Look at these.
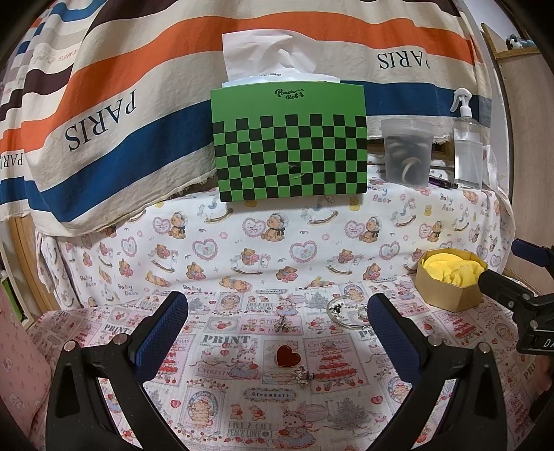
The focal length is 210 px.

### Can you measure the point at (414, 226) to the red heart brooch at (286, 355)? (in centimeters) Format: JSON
{"value_cm": 25.4}

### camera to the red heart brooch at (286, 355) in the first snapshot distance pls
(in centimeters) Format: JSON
{"value_cm": 18.5}

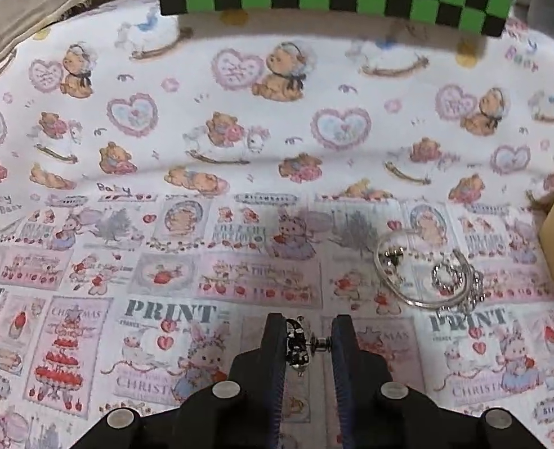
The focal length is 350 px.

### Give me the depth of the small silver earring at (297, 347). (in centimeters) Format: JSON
{"value_cm": 11.9}

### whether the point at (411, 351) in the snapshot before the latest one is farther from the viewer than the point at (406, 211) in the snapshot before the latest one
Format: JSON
{"value": false}

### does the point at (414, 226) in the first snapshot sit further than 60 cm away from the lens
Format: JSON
{"value": false}

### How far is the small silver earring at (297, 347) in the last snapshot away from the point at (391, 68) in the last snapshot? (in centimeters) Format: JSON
{"value_cm": 15.4}

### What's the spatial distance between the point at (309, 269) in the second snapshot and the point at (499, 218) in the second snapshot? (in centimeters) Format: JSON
{"value_cm": 16.1}

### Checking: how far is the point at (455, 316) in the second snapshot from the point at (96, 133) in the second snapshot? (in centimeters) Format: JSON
{"value_cm": 26.0}

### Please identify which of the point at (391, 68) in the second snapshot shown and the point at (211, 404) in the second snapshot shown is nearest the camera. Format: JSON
{"value": "point at (211, 404) in the second snapshot shown"}

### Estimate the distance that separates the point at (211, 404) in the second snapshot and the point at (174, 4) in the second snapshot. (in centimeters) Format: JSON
{"value_cm": 16.1}

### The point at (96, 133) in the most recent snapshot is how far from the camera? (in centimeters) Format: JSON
{"value_cm": 20.9}

